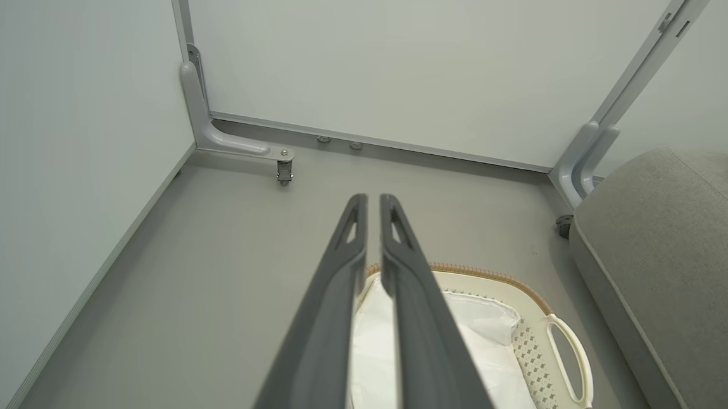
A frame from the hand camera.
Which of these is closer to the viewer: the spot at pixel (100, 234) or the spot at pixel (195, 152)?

spot at pixel (100, 234)

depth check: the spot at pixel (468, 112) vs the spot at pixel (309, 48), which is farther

spot at pixel (468, 112)

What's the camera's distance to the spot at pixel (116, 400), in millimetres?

412

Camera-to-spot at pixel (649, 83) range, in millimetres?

691

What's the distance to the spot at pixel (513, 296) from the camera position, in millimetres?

483

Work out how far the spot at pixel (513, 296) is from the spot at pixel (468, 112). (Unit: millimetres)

464

